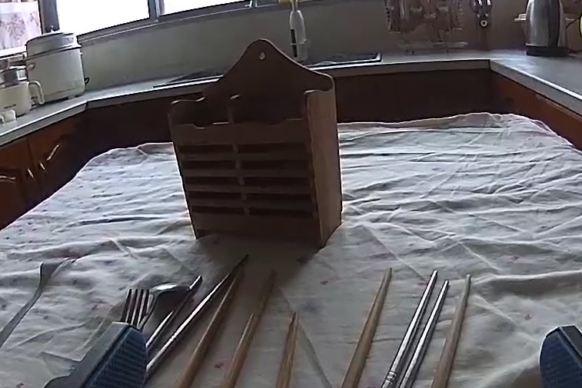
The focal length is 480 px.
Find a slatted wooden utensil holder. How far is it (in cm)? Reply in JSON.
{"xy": [256, 155], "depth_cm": 41.7}
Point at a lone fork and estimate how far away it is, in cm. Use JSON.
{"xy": [20, 316], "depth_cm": 33.2}
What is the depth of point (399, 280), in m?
0.358
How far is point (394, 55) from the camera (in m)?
1.699
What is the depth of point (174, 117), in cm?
43.1
